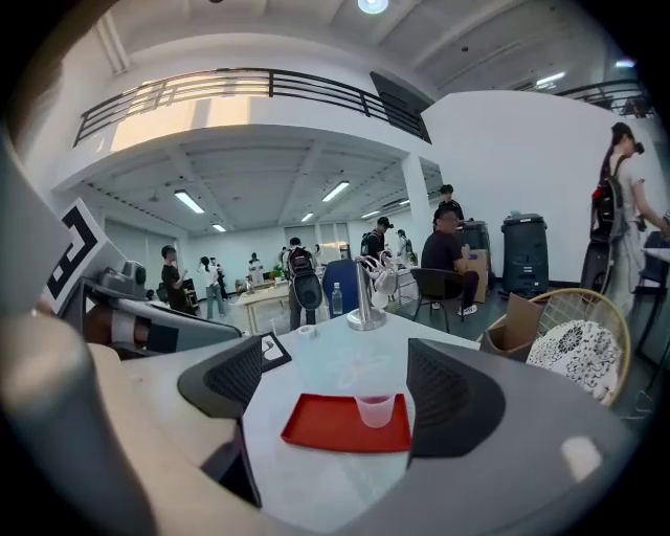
Taking the spot at pixel (417, 376) as the reference, how far behind it is the spot at pixel (430, 286) in depth? Reply in plain English. The gap is 1.16 meters.
What's the range from the camera to the spot at pixel (246, 237)? Reply in plain English. The camera is 5.03 meters from the spot at pixel (246, 237).
Estimate the camera's range to the spot at pixel (339, 157). Reply in plain English. Roughly 2.48 meters from the viewpoint.
Looking at this photo, what's the depth of the spot at pixel (451, 168)? Reply in plain English. Approximately 2.13 meters.
Is it the spot at pixel (332, 305) or the spot at pixel (383, 146) that's farther from the camera? Reply in plain English. The spot at pixel (383, 146) is more distant.
What is the distance between the spot at pixel (246, 237) and the spot at pixel (332, 305), measured point to point? Reply in plain English. I'd say 4.99 meters.
